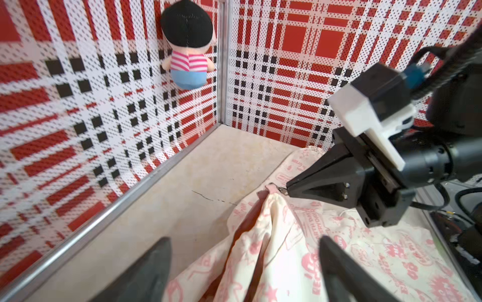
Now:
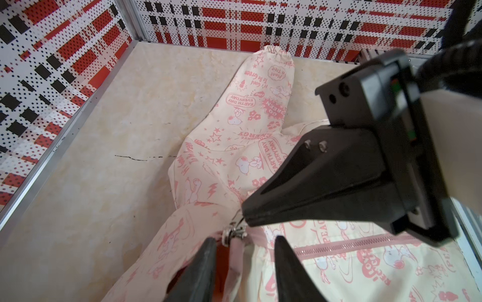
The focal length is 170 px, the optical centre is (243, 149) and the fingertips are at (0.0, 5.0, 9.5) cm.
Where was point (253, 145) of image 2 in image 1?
[298, 214]
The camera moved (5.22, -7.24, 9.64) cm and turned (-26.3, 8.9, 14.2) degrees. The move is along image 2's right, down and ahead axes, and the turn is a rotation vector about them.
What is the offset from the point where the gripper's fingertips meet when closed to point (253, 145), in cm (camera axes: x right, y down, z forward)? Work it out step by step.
Match in image 1: (298, 214)
Lens distortion: small, but non-square pixels can throw off triangulation
Estimated depth ≈ 33.8 cm
Right of the camera = (x - centre x) * depth / focal length = (253 - 243) * 33.8 / 170 = 2.0 cm
Down from the camera = (y - centre y) * depth / focal length = (145 - 149) * 33.8 / 170 = -0.8 cm
From the fingertips = (right, down, depth) - fingertips = (2.0, -0.8, 33.8) - (0.0, 5.0, 9.5) = (2.0, -5.8, 24.3) cm
If I closed now, would that point be between the fingertips? no
